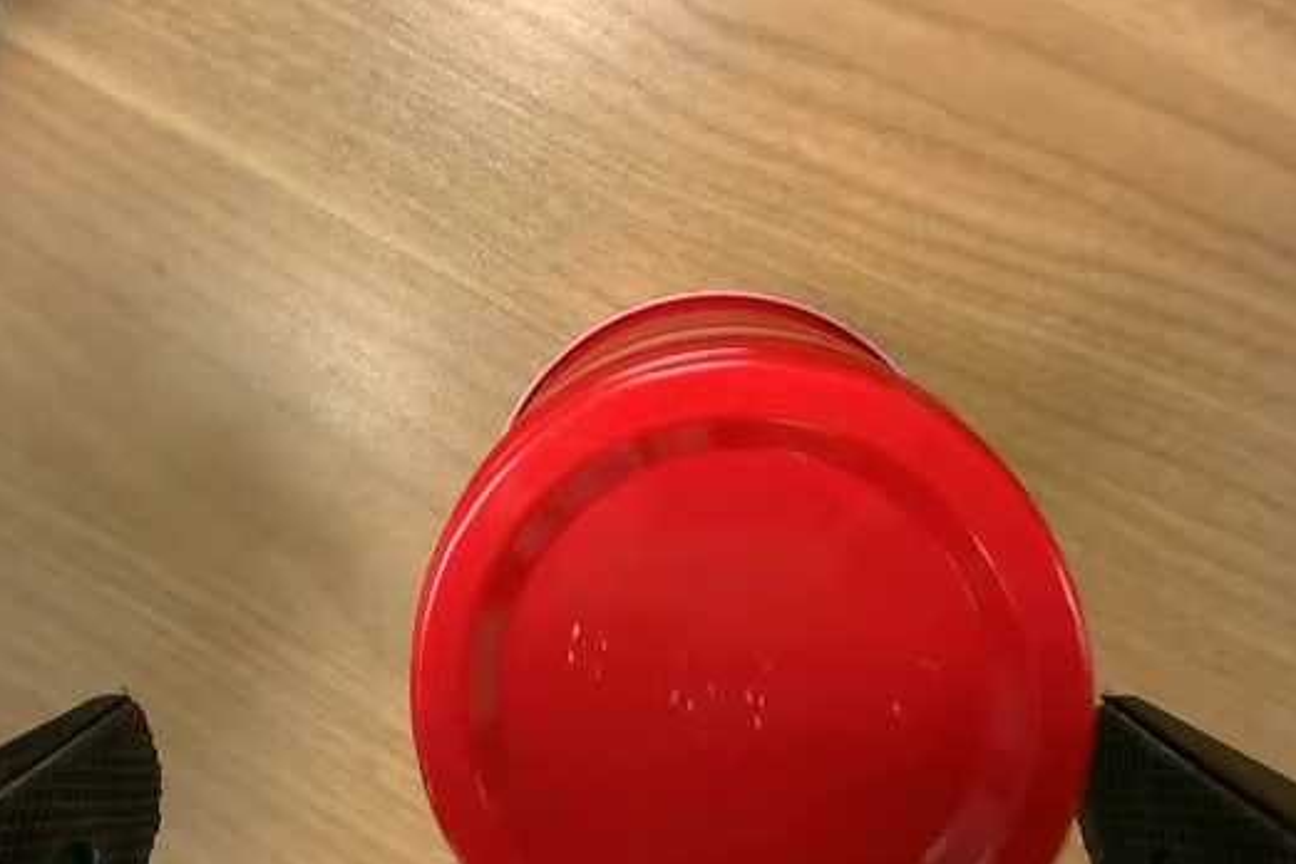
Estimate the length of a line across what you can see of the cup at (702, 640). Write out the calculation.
Physical size: about 6.0 cm
Edge pixels: (415, 640), (1086, 640)
Size in the image = 1086 - 415 = 671 px
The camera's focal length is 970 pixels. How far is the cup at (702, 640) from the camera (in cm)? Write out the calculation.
Distance from the camera = focal length * physical size / size in the image = 970 * 6.0 / 671 = 8.7 cm
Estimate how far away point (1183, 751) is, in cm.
7.8
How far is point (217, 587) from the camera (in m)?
0.21
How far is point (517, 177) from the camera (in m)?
0.20
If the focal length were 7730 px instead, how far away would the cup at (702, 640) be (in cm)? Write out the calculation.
Distance from the camera = focal length * physical size / size in the image = 7730 * 6.0 / 671 = 69.1 cm
